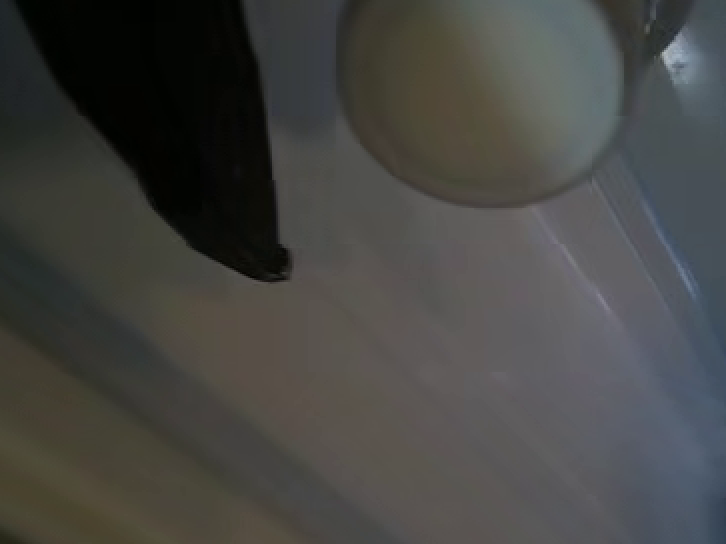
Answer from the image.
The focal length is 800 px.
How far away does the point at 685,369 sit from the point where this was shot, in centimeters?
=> Maybe 38.1 centimeters.
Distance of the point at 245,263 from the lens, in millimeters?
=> Close to 100 millimeters.
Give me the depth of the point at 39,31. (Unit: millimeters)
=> I'd estimate 75 millimeters.
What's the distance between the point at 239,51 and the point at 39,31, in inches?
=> I'd say 0.9 inches.
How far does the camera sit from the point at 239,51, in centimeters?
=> Roughly 9.0 centimeters from the viewpoint.
